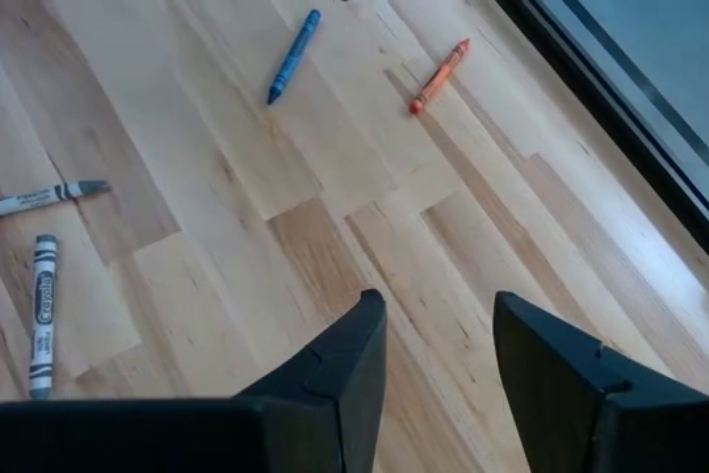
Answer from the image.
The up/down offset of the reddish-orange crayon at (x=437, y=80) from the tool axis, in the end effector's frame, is 0.053 metres up.
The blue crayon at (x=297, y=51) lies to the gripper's left.
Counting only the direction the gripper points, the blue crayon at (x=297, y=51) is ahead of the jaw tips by 0.243 metres.
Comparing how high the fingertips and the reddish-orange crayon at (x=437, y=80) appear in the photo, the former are lower.
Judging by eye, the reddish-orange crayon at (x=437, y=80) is 0.328 metres from the camera.
